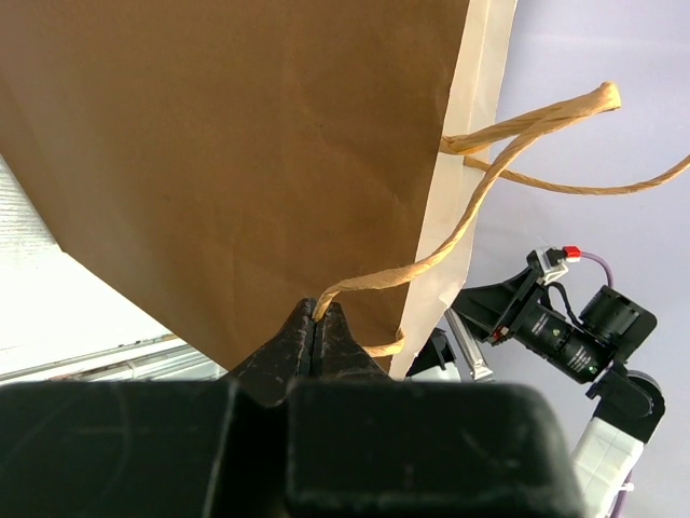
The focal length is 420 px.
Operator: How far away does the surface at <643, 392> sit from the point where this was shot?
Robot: 47.1 cm from the camera.
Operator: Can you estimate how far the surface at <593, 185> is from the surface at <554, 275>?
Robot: About 28.3 cm, straight-line.
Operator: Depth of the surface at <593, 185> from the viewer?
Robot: About 73.9 cm from the camera.
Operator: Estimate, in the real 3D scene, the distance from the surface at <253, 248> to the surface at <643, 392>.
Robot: That's roughly 50.6 cm.
